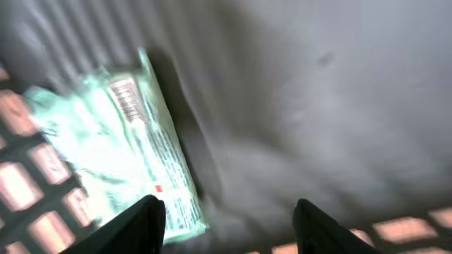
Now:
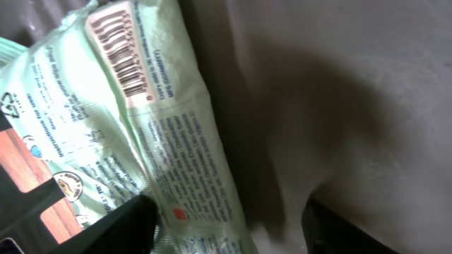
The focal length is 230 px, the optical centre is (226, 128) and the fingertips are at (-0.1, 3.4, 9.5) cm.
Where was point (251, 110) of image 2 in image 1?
[195, 126]
